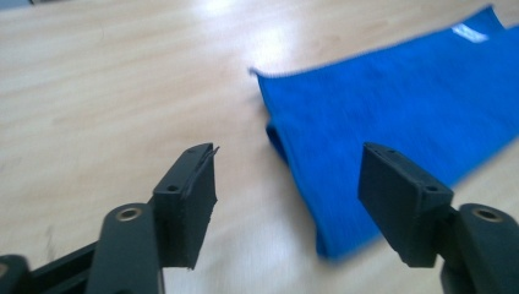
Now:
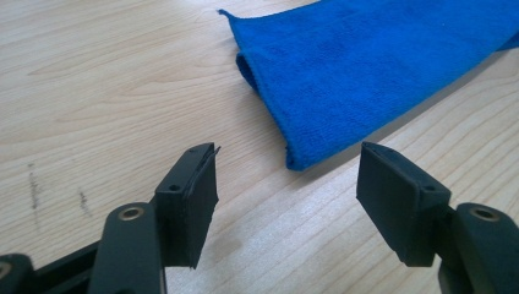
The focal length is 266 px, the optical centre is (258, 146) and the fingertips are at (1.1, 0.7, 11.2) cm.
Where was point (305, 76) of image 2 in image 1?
[334, 147]
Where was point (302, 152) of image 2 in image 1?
[333, 238]
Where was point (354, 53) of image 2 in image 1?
[383, 124]
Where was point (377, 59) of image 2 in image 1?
[406, 132]
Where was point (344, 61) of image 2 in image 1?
[373, 132]
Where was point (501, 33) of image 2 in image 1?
out of view
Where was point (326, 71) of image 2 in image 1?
[355, 143]
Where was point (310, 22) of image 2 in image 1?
[338, 82]
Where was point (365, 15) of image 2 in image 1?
[392, 77]
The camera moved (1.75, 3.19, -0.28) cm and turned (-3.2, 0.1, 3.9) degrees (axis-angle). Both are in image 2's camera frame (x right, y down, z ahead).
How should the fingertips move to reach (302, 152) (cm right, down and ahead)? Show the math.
Same point in image 1: (333, 238)
Lens distortion: small
Corrected for the turn = (333, 238) rotated by (3.2, -0.1, -3.9) degrees = (337, 216)
Shift in y = 216 - 152 = 64 px
Pixels from centre = 216 - 146 = 70 px
Depth = (focal length * move down - pixels from centre * move ahead) / shift = (266 * 3.19 - 70 * (-0.28)) / 64 = (848.54 - (-19.6)) / 64 = 868.14 / 64 = 13.6 cm
Right of the camera = (x - centre x) * depth / focal length = (302 - 258) * 13.6 / 266 = 2.2 cm
Down from the camera = (y - centre y) * depth / focal length = (152 - 146) * 13.6 / 266 = 0.3 cm
Offset = (right, down, depth) - fingertips = (2.2, 0.3, 13.6) - (1.1, 0.7, 11.2) = (1.1, -0.4, 2.4) cm
Would closing now pinch that exact spot? no
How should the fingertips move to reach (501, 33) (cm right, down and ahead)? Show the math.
Same point in image 1: out of view, so can't triangulate
Depth by eye ≈ 20.3 cm
Right of the camera ≈ 18.7 cm
Down from the camera ≈ -8.7 cm
Offset = (right, down, depth) - fingertips = (18.7, -8.7, 20.3) - (1.1, 0.7, 11.2) = (17.6, -9.4, 9.1) cm
Would closing now pinch that exact spot? no
